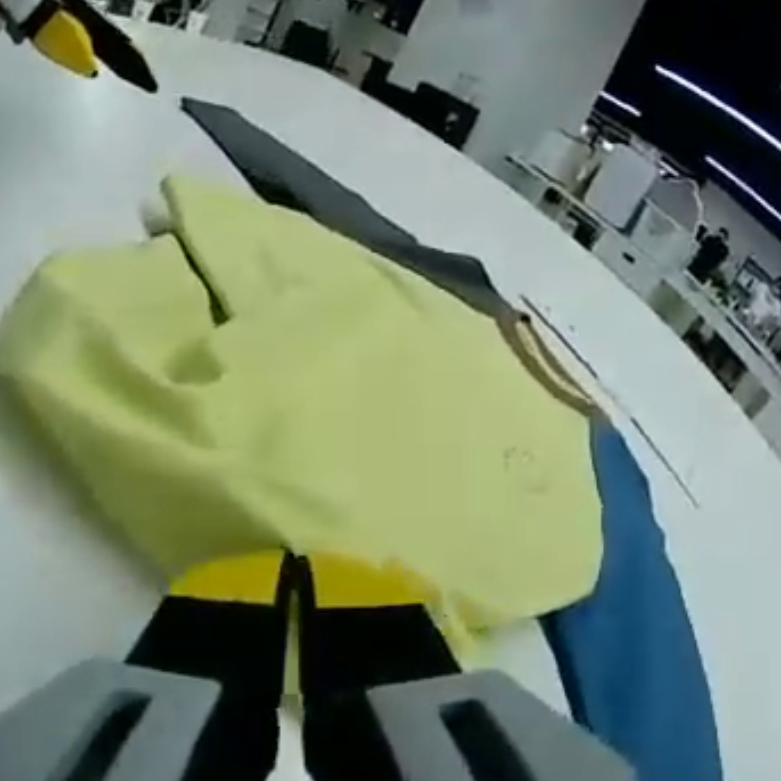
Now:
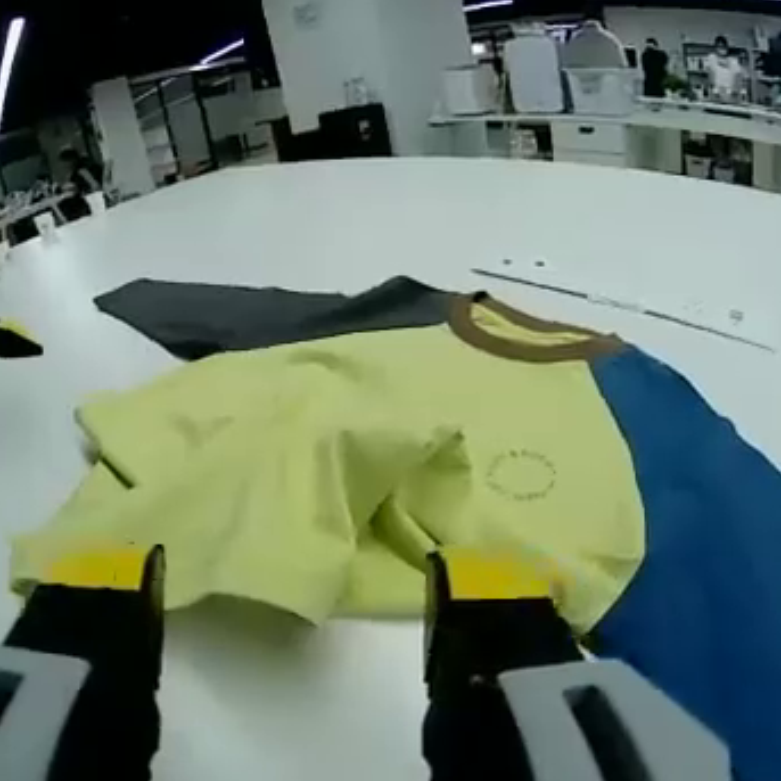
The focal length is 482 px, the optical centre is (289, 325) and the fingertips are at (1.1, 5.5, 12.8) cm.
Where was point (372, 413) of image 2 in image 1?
[423, 348]
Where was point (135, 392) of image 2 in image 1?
[224, 195]
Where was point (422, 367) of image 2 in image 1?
[470, 339]
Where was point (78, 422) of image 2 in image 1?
[163, 189]
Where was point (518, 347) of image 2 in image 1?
[544, 375]
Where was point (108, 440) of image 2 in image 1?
[191, 224]
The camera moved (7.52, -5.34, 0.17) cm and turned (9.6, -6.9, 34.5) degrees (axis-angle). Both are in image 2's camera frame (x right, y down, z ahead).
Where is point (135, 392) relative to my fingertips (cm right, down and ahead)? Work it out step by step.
Match in image 1: (224, 195)
Lens distortion: small
Corrected for the turn = (224, 195) rotated by (-9.6, 6.9, -34.5) degrees = (244, 316)
Parallax in x = 244 - 135 = 109 px
Pixels from centre = 244 - 289 = -45 px
Depth = (focal length * move right - pixels from centre * move ahead) / parallax = (482 * 7.52 - (-45) * 0.17) / 109 = (3624.64 - (-7.65)) / 109 = 3632.29 / 109 = 33.3 cm
Right of the camera ~ -11.1 cm
Down from the camera ~ 4.9 cm
From the fingertips = (right, down, depth) - fingertips = (-11.1, 4.9, 33.3) - (1.1, 5.5, 12.8) = (-12.2, -0.6, 20.5) cm
Is that point where the fingertips would close? no
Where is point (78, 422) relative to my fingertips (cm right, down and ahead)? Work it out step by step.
Match in image 1: (163, 189)
Lens distortion: too large to triangulate
Estimated depth ~ 29.4 cm
Right of the camera ~ -14.0 cm
Down from the camera ~ 6.4 cm
From the fingertips = (right, down, depth) - fingertips = (-14.0, 6.4, 29.4) - (1.1, 5.5, 12.8) = (-15.1, 0.9, 16.6) cm
Is that point where the fingertips would close? no
